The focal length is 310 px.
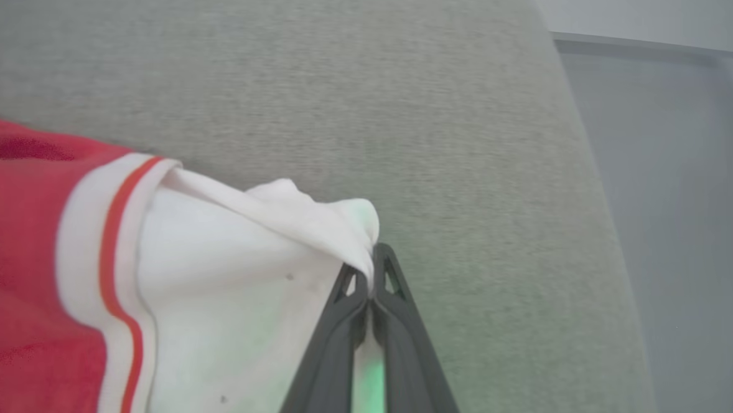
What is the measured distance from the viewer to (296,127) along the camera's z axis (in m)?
0.188

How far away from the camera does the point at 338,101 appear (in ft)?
0.664

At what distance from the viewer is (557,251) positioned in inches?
8.18

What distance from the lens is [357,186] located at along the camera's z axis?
0.183m

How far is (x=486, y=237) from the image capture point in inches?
7.74

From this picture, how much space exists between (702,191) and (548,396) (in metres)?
0.963

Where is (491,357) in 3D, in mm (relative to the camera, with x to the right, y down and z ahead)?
(69, 84, 172)

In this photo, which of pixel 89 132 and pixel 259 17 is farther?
pixel 259 17

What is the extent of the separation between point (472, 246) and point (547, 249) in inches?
2.29

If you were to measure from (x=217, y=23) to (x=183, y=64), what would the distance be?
0.043m

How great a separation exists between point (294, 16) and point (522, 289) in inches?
9.72

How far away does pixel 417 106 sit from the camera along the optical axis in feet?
0.720

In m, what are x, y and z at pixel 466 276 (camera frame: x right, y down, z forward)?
(0.059, 0.042, 0.184)

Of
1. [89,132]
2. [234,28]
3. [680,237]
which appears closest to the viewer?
[89,132]

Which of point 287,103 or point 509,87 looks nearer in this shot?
point 287,103

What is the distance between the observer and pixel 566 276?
20.3 centimetres

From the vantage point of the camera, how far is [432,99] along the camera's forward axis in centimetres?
22.5
